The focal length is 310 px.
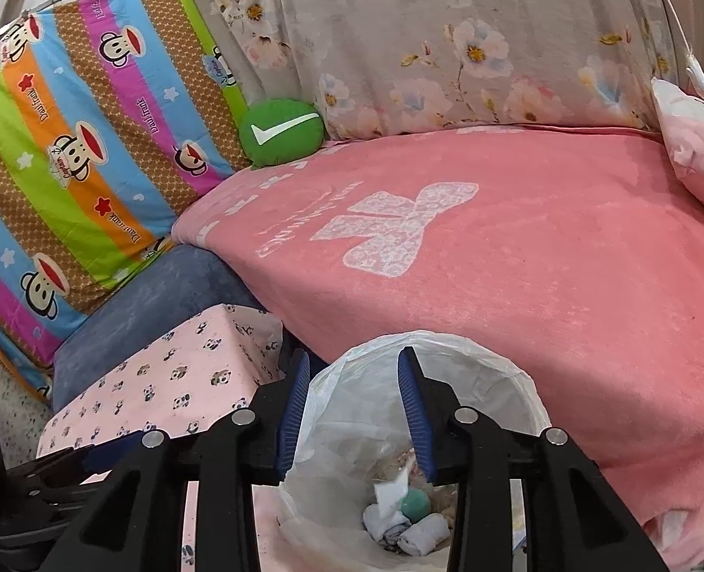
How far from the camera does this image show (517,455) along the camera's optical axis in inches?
2.58

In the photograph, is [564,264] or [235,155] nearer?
[564,264]

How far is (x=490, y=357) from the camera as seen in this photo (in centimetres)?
27.2

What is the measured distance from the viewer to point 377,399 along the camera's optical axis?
14.35 inches

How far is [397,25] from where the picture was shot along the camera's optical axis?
2.068 feet

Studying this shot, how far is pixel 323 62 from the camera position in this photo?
2.867 feet

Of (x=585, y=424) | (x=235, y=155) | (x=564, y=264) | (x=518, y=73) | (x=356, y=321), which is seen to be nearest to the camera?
(x=585, y=424)

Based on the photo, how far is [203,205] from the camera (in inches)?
40.03

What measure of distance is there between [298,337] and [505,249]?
0.458m

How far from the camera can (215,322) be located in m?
0.519

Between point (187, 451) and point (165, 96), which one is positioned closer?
point (187, 451)

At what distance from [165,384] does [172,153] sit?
90.1 cm

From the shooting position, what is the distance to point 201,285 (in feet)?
2.549

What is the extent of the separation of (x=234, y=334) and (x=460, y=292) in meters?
0.364

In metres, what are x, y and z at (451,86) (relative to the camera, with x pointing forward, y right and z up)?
(0.710, 0.281, 0.563)

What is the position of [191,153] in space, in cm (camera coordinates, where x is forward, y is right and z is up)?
(99.1, -61.4, 50.6)

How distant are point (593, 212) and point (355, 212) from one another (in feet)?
1.335

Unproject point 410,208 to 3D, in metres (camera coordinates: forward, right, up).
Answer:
(0.501, 0.099, 0.129)

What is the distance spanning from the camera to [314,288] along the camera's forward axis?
1.474ft

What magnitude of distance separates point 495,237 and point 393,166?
0.405 meters

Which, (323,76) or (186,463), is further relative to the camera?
(323,76)

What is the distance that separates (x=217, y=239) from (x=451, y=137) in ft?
2.250

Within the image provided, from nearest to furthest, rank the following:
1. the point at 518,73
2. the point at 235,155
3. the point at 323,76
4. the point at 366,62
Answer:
the point at 518,73, the point at 366,62, the point at 323,76, the point at 235,155
